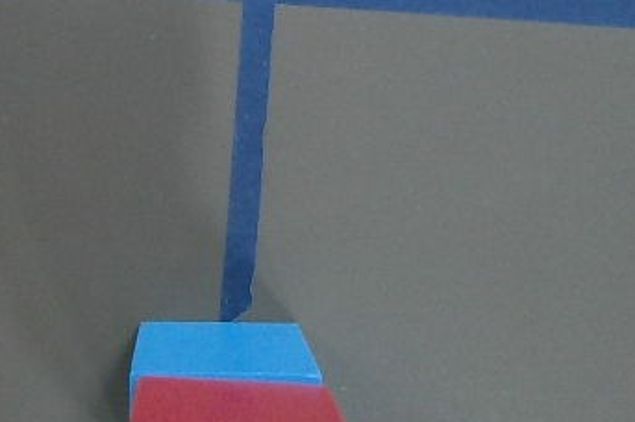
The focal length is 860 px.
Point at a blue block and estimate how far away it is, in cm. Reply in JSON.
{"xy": [261, 345], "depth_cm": 24.6}
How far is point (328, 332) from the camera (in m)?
0.27
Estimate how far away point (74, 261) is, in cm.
26.8
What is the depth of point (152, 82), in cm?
26.5
